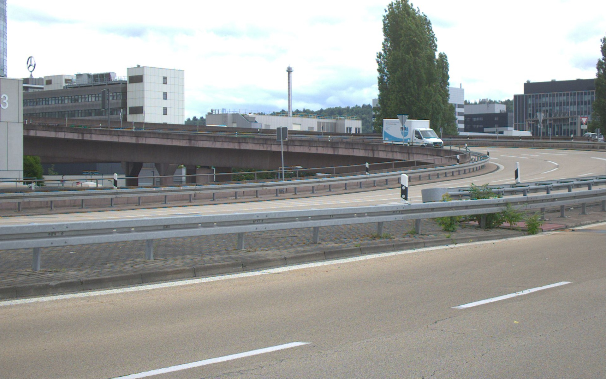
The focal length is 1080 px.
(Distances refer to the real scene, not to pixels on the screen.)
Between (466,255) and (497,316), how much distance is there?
265 inches

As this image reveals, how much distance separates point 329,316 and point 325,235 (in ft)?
23.9

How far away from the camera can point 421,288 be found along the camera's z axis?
13742 millimetres

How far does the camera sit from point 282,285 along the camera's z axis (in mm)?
14032

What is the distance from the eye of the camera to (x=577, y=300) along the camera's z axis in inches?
502

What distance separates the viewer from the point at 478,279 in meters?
14.9

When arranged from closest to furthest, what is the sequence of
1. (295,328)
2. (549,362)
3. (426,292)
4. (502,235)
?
1. (549,362)
2. (295,328)
3. (426,292)
4. (502,235)

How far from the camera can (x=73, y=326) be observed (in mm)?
10333

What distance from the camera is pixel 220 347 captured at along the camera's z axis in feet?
30.5

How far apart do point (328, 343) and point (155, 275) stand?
510cm

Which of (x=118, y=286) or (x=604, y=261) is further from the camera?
(x=604, y=261)

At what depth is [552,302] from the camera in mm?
12633

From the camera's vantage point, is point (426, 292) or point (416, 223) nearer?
point (426, 292)

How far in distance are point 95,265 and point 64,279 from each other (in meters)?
1.61

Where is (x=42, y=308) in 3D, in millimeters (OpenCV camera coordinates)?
(-2760, 1298, 11557)

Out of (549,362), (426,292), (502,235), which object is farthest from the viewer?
(502,235)

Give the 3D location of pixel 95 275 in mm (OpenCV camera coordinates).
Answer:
(-2588, 1127, 13599)

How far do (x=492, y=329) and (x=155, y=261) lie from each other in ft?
20.3

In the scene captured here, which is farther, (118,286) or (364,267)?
(364,267)

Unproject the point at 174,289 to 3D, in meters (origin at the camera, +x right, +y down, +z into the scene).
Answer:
(-1.57, 1.28, 13.42)

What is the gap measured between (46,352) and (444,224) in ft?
52.9

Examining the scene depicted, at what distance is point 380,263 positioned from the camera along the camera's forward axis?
16766 millimetres

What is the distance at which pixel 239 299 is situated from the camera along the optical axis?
12.6 m
